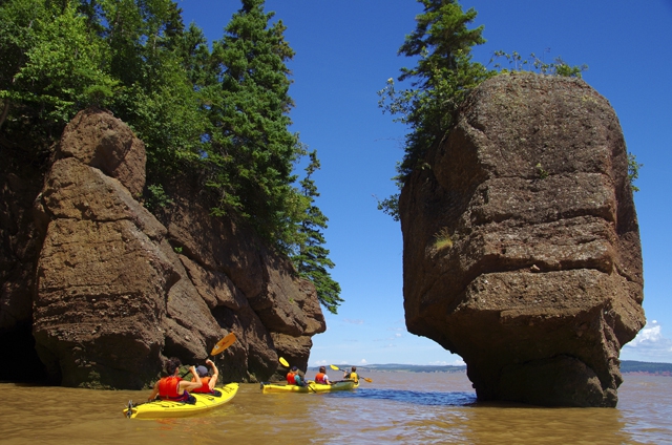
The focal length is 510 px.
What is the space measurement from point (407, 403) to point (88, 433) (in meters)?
11.0

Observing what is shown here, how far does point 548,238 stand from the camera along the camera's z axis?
14.1 meters

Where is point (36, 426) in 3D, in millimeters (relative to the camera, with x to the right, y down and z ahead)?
(-4691, 3196, 7969)

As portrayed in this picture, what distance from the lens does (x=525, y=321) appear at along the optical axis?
1366cm

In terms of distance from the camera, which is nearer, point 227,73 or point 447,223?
point 447,223

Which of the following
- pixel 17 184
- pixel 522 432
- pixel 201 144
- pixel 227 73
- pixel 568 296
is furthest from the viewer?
pixel 227 73

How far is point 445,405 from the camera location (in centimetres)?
1565

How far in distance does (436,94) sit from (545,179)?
603 cm

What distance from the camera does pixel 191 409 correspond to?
10.3m

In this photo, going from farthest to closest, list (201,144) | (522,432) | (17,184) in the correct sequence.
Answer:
(201,144) > (17,184) > (522,432)

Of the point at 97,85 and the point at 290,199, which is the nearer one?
the point at 97,85

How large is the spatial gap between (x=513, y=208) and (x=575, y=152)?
95.8 inches

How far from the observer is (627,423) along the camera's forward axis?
11359 mm

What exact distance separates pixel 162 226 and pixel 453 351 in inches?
441

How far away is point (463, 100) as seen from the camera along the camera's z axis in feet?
59.6

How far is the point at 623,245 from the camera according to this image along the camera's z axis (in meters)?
17.1

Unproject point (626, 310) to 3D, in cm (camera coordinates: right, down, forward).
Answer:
(932, 281, 1634)

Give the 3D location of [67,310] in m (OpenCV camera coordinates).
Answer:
(-7.23, 2.36, 13.73)

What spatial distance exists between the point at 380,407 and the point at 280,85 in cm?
1855

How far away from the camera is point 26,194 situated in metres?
16.5

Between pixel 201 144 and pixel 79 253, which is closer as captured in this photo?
pixel 79 253

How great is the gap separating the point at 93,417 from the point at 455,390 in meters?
22.5

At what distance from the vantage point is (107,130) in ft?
49.3
